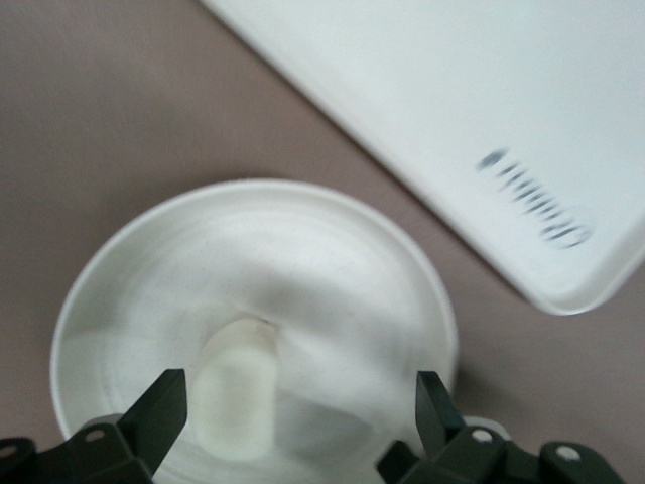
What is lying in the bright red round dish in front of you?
The dish is white; it holds a pale, rounded object.

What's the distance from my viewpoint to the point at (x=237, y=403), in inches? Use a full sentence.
Seen from the camera, the point at (x=237, y=403) lies at a depth of 6.8 inches.

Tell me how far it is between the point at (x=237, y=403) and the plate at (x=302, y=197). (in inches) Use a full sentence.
The point at (x=237, y=403) and the plate at (x=302, y=197) sit about 3.9 inches from each other.

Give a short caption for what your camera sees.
Gripper above a dish holding a pale object

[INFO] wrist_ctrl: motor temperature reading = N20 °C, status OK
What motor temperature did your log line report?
The log reported a motor temperature of N20 °C.

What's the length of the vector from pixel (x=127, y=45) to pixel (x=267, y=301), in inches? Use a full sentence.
Pixel (x=127, y=45) and pixel (x=267, y=301) sit about 5.4 inches from each other.

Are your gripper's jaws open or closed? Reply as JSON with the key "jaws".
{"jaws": "open"}

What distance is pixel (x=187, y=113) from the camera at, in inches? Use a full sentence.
Seen from the camera, pixel (x=187, y=113) lies at a depth of 7.3 inches.

